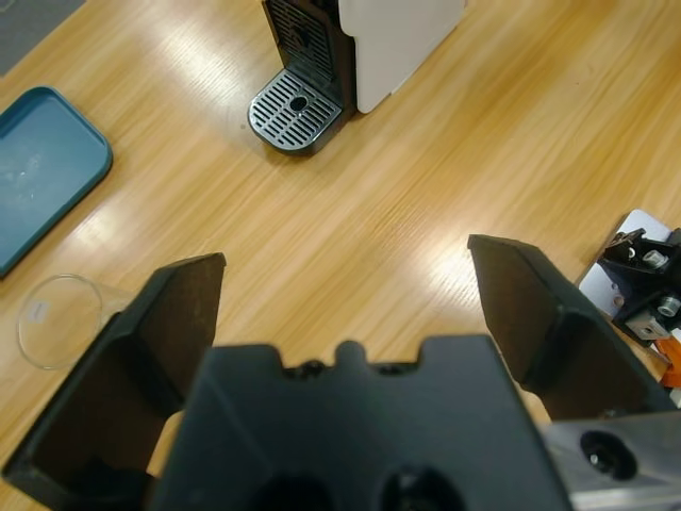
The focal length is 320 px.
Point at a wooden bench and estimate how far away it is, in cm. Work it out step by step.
Position in the image: (427, 192)
Edge pixels: (49, 233), (609, 233)
Apparent size = 609 - 49 = 560 px
Actual size ≈ 57.9 cm
Distance from the camera = focal length × actual size / apparent size = 320 × 57.9 / 560 = 33.1 cm
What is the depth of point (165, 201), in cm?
33.6
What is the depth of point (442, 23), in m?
0.33
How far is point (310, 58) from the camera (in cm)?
28.8
